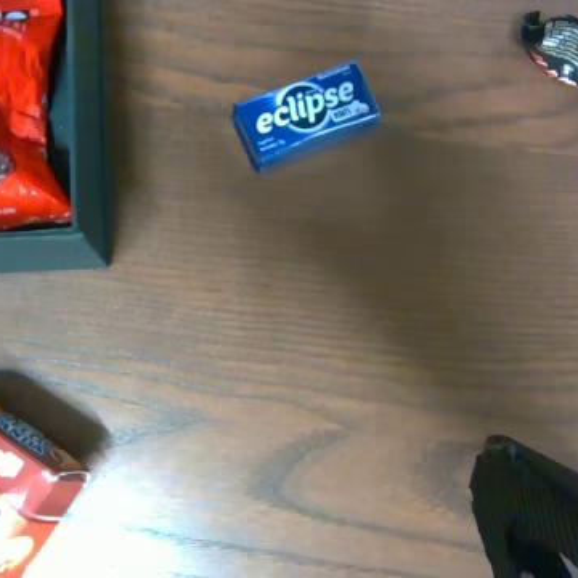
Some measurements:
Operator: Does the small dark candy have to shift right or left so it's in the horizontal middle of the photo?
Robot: left
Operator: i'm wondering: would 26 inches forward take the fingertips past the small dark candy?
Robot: yes
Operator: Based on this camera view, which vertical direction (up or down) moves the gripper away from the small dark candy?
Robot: down
